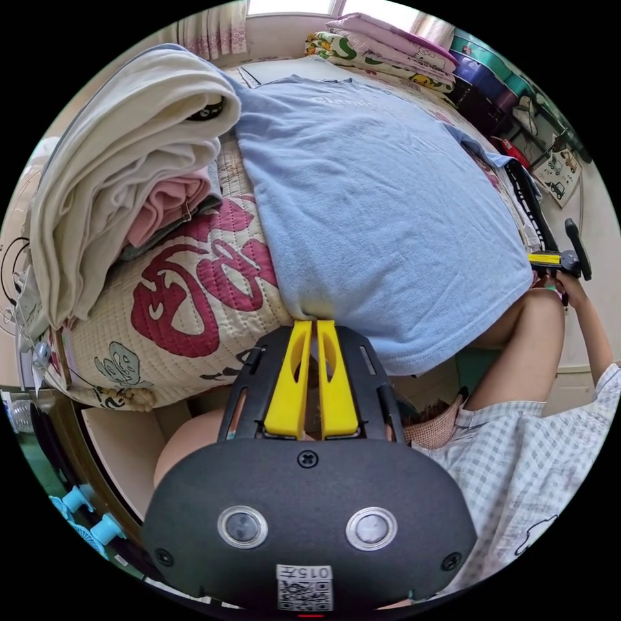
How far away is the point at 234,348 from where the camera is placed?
16.6 cm

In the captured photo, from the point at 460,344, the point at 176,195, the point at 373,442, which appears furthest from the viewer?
the point at 460,344

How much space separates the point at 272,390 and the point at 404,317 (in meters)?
0.15

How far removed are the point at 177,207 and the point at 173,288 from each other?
0.09m

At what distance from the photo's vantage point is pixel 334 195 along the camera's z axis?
0.17m

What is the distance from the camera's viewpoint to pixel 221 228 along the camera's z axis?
170mm

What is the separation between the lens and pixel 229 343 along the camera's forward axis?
163 millimetres

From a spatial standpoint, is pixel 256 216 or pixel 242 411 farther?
pixel 256 216

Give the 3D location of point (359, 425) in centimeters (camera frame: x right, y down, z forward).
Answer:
(1.9, 4.3, 6.3)

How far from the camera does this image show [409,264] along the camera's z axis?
173 millimetres

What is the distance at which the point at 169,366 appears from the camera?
153 millimetres

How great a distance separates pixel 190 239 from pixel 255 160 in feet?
0.46

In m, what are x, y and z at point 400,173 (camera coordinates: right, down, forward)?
(0.126, -0.205, 0.194)

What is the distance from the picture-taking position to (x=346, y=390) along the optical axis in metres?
0.07

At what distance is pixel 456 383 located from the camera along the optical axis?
2.424 ft

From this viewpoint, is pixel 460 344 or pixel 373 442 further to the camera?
pixel 460 344

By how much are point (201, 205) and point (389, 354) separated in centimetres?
26.5

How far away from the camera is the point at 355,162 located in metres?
0.18

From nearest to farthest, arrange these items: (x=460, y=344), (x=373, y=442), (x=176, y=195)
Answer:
(x=373, y=442), (x=176, y=195), (x=460, y=344)

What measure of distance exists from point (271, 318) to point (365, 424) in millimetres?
125

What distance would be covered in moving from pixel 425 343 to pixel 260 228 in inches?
8.04

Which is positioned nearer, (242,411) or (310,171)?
(242,411)

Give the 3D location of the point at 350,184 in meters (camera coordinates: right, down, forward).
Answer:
(0.045, -0.155, 0.178)
